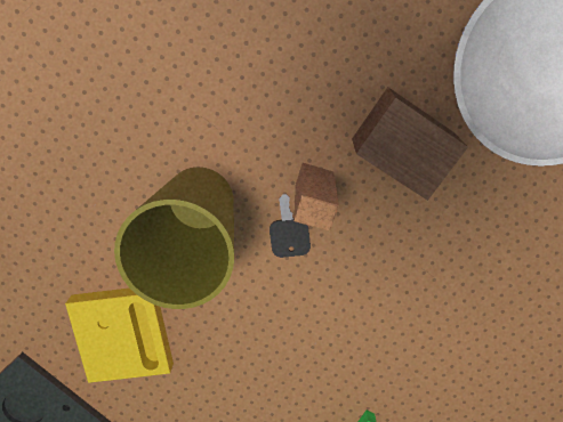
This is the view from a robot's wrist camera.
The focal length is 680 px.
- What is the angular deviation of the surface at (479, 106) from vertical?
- Approximately 49 degrees
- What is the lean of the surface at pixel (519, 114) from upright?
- Approximately 61 degrees
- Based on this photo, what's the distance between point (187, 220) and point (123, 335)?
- Approximately 10.0 centimetres
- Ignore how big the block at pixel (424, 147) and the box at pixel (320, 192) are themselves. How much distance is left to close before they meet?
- Approximately 2.6 centimetres
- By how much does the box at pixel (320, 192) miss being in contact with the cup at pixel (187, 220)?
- Approximately 3.7 centimetres
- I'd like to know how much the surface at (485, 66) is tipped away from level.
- Approximately 29 degrees
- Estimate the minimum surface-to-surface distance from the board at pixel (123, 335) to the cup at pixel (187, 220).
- Approximately 5.1 centimetres
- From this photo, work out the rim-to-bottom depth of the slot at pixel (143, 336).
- Approximately 1.3 centimetres
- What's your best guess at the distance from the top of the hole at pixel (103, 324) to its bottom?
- Approximately 0.3 centimetres
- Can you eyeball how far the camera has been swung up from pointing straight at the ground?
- Approximately 19 degrees
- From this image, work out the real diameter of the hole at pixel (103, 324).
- Approximately 0.8 centimetres
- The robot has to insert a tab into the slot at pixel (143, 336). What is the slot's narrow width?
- Approximately 1.2 centimetres
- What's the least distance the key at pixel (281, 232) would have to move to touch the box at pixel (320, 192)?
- Approximately 0.9 centimetres
